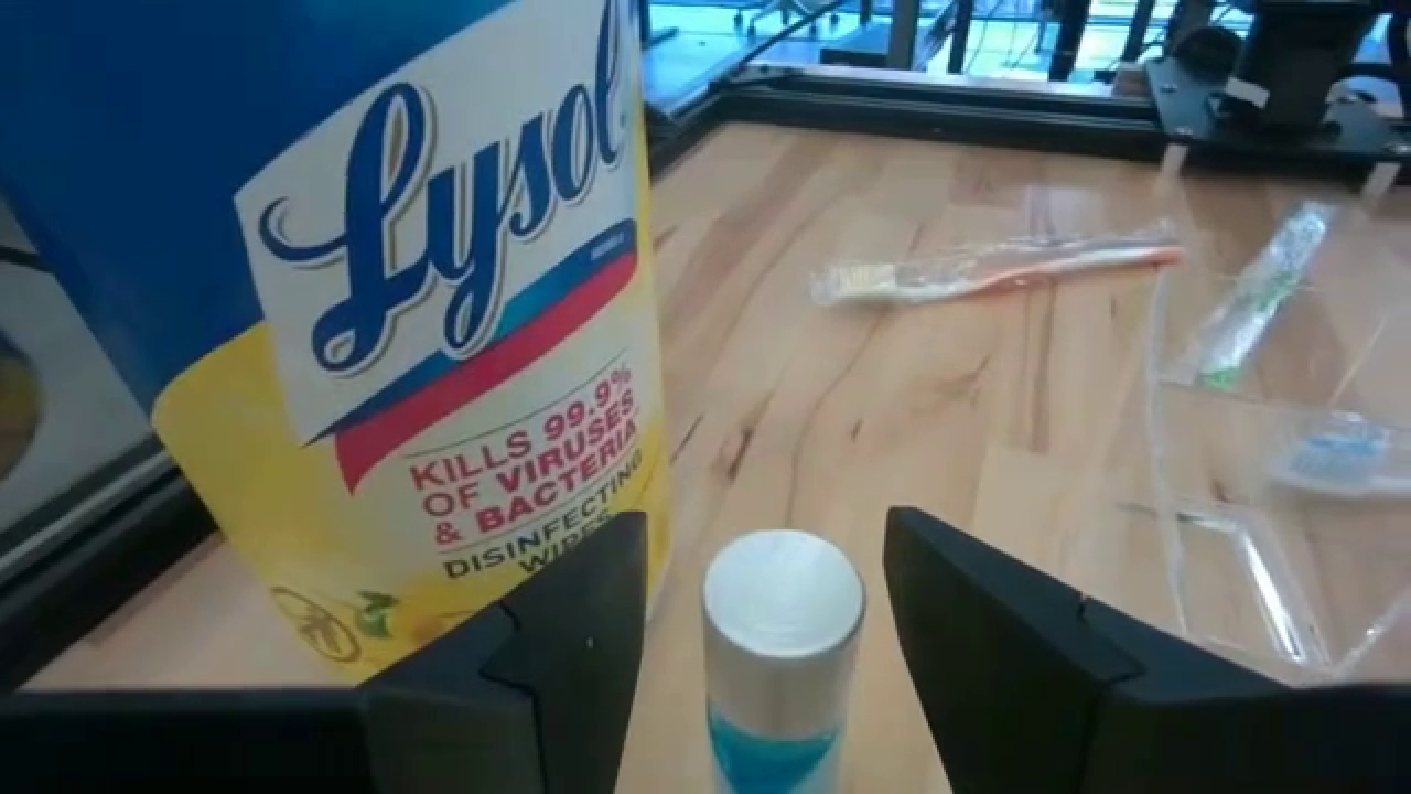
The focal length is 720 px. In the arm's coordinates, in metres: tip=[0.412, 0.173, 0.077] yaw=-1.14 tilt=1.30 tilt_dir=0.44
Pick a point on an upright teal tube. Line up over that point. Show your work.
Upright teal tube: pixel (777, 664)
Spot straight below the gripper: (776, 528)
Error right in the picture ≈ -0.002 m
Error up in the picture ≈ -0.023 m
Picture right, in the arm's axes = (cos(yaw), sin(yaw)) = (cos(-1.14), sin(-1.14)) = (0.418, -0.909)
Picture up, in the arm's axes = (-sin(yaw), cos(yaw)) = (0.909, 0.418)
Move = error right × picture right + error up × picture up = -0.002 × (0.418, -0.909) + (-0.023) × (0.909, 0.418) = (-0.022, -0.008) m
Target = tip + move = (0.412, 0.173) + (-0.022, -0.008) = (0.390, 0.165) m
Length of the move = √((-0.022)² + (-0.008)²) = 0.023 m
Lined up already (within 0.02 m)? 0.023 ≥ 0.02, so no
